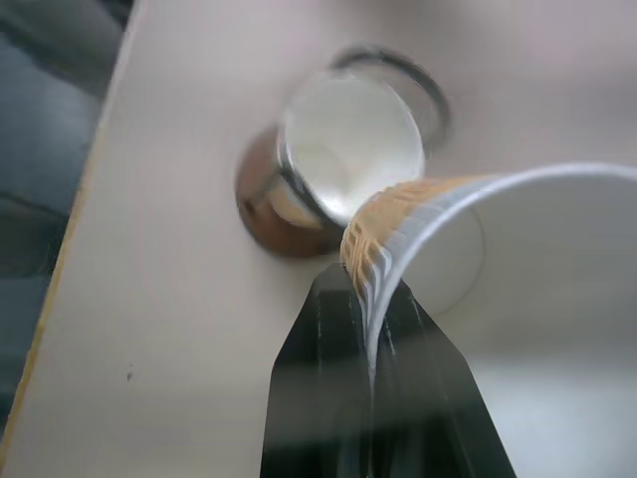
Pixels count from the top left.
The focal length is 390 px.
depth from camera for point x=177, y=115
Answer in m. 0.275 m.
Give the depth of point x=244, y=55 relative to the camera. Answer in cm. 29.2 cm.
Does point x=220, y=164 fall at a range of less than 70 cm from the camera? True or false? True.
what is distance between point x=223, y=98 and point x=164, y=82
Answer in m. 0.041 m.
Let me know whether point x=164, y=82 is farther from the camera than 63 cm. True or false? False.
